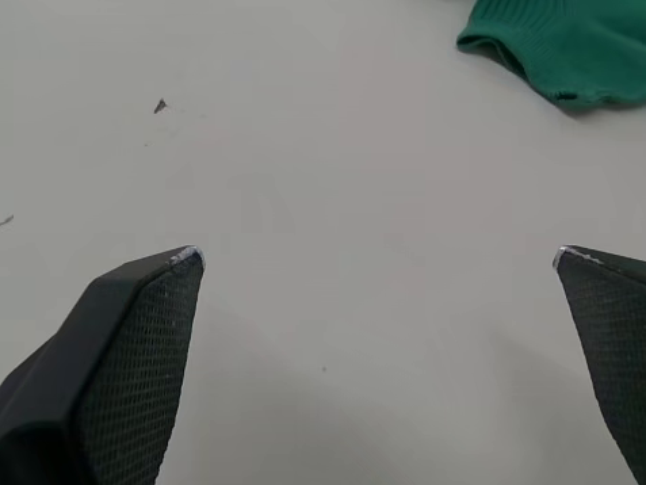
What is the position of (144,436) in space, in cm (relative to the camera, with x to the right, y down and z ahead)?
(-2.5, 2.7, 7.5)

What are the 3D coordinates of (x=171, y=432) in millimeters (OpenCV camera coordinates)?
(-24, 30, 87)

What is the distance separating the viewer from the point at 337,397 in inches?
4.78

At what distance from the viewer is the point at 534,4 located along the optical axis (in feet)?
0.713

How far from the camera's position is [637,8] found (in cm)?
21.6

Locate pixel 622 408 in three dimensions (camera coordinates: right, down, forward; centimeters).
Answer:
(4.7, 2.6, 8.2)

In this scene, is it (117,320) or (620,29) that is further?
(620,29)

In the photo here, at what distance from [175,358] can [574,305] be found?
0.072 m

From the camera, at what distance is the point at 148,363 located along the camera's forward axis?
3.00 inches

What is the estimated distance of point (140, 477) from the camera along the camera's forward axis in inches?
2.92

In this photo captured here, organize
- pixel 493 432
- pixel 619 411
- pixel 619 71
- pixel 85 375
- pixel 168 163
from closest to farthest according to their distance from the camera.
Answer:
pixel 85 375 < pixel 619 411 < pixel 493 432 < pixel 168 163 < pixel 619 71

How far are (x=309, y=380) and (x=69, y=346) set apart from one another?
65 millimetres

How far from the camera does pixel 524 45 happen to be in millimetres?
210

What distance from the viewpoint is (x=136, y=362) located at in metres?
0.072

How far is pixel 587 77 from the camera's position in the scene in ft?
0.664

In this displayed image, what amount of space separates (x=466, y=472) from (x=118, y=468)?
7.2 cm

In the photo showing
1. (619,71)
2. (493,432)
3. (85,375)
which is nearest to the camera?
(85,375)

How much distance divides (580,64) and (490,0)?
0.158 ft

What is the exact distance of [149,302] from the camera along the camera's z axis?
7.8cm

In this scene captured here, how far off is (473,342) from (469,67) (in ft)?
0.428

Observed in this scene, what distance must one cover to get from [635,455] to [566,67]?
17.1 cm

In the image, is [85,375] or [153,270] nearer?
[85,375]

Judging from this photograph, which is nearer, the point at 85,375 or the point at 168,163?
the point at 85,375
